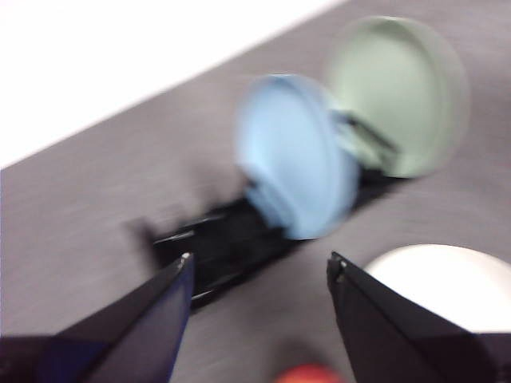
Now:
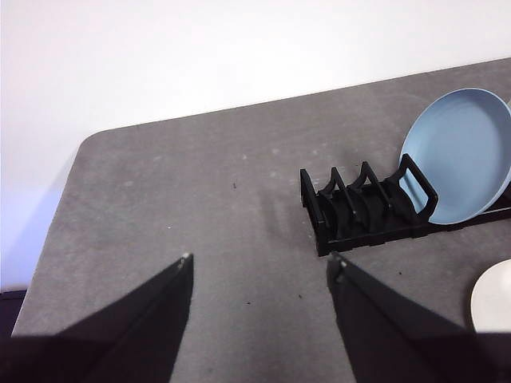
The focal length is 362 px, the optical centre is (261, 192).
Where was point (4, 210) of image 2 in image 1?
out of view
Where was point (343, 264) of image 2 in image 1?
on the gripper
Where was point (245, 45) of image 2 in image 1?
[43, 68]
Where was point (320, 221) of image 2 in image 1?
hidden
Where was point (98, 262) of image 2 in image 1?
out of view
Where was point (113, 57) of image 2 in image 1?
out of view
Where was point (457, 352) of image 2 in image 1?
on the gripper
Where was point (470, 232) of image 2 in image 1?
[339, 232]
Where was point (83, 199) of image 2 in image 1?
out of view
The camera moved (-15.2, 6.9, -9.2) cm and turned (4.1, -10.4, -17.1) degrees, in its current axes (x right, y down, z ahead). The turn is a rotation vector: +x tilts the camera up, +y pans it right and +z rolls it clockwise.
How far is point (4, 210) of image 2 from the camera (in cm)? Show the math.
Match in image 1: out of view, so can't triangulate
Depth by eye ≈ 99.6 cm
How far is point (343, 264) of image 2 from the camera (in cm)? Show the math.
Match in image 1: it moves with the camera, so can't triangulate
Depth by eye ≈ 11.7 cm
